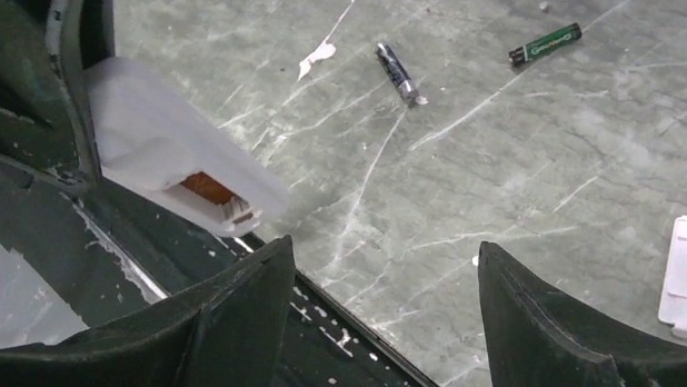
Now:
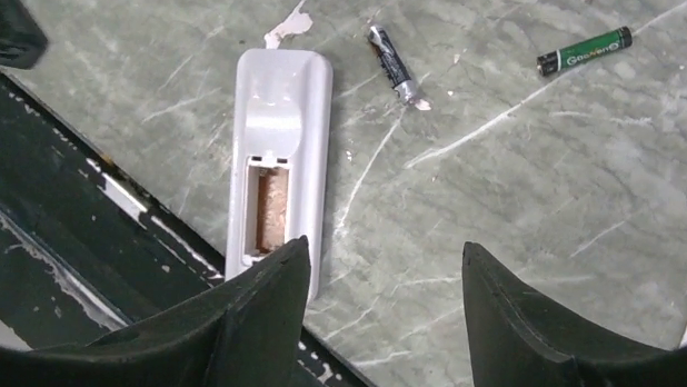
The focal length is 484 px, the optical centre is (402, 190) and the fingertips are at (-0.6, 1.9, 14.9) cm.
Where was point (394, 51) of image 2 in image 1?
[396, 60]
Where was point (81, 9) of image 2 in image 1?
[166, 60]
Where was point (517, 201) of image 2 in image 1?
[504, 168]
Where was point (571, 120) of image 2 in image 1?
[542, 99]
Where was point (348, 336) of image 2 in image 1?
[364, 301]
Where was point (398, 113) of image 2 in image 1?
[402, 108]
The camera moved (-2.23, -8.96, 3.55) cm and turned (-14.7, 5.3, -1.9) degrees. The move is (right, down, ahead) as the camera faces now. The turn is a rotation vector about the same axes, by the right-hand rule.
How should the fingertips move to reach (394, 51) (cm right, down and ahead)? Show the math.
Same point in image 1: (396, 60)
Lens distortion: small
With the camera's turn undone = (396, 60) rotated by (14.7, -5.3, 1.9) degrees = (355, -89)
Parallax in y = -89 - 51 = -140 px
Pixels from centre = -89 - 190 = -279 px
Depth = (focal length × move down - pixels from centre × move ahead) / parallax = (484 × (-8.96) - (-279) × 3.55) / (-140) = (-4336.64 - (-990.45)) / (-140) = -3346.19 / (-140) = 23.9 cm
Right of the camera = (x - centre x) × depth / focal length = (394 - 402) × 23.9 / 484 = -0.4 cm
Down from the camera = (y - centre y) × depth / focal length = (51 - 190) × 23.9 / 484 = -6.9 cm
Offset = (right, down, depth) - fingertips = (-0.4, -6.9, 23.9) - (-0.6, 1.9, 14.9) = (0.2, -8.8, 9.0) cm
Is that point where the fingertips would close? no
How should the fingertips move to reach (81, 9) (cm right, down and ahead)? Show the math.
Same point in image 1: (166, 60)
Lens distortion: small
With the camera's turn undone = (166, 60) rotated by (14.7, -5.3, 1.9) degrees = (82, -109)
Parallax in y = -109 - 9 = -118 px
Pixels from centre = -109 - 190 = -299 px
Depth = (focal length × move down - pixels from centre × move ahead) / parallax = (484 × (-8.96) - (-299) × 3.55) / (-118) = (-4336.64 - (-1061.45)) / (-118) = -3275.19 / (-118) = 27.8 cm
Right of the camera ≈ -18.7 cm
Down from the camera ≈ -10.5 cm
Offset = (right, down, depth) - fingertips = (-18.7, -10.5, 27.8) - (-0.6, 1.9, 14.9) = (-18.1, -12.4, 12.9) cm
Is that point where the fingertips would close? no
